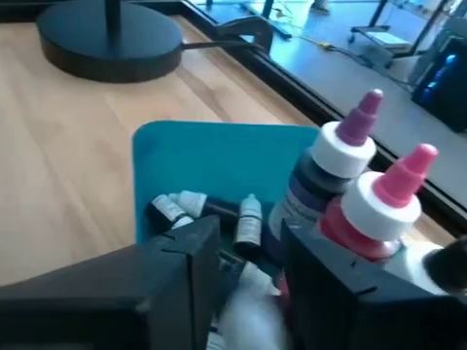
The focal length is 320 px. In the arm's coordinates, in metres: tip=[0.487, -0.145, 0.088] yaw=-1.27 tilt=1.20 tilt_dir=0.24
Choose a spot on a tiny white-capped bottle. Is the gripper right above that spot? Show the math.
Tiny white-capped bottle: at (245, 298)
Where the gripper would land: (224, 318)
Offset right in the picture ≈ 0.011 m
Offset up in the picture ≈ 0.011 m
Picture right, in the arm's axes = (cos(yaw), sin(yaw)) = (cos(-1.27), sin(-1.27)) = (0.296, -0.955)
Picture up, in the arm's axes = (-sin(yaw), cos(yaw)) = (0.955, 0.296)
Move = offset right * picture right + offset up * picture up = 0.011 * (0.296, -0.955) + 0.011 * (0.955, 0.296) = (0.014, -0.007) m
New position = tip + move = (0.487, -0.145) + (0.014, -0.007) = (0.501, -0.152) m
Distance to move = sqrt(0.014^2 + (-0.007)^2) = 0.016 m
Lined up (within 0.02 m)? 0.016 < 0.02, so yes
